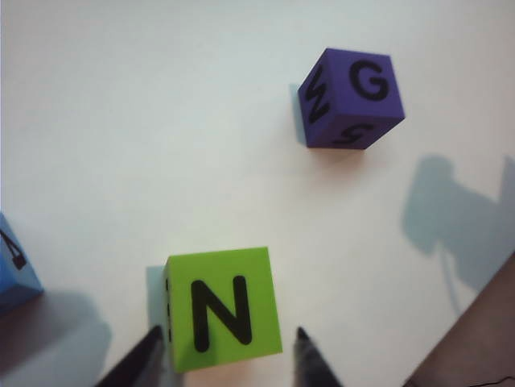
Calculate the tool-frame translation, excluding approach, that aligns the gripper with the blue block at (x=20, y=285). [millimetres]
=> Move the gripper 94 millimetres to the left and 30 millimetres down.
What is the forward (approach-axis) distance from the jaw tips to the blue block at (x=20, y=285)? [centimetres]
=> Approximately 5.1 centimetres.
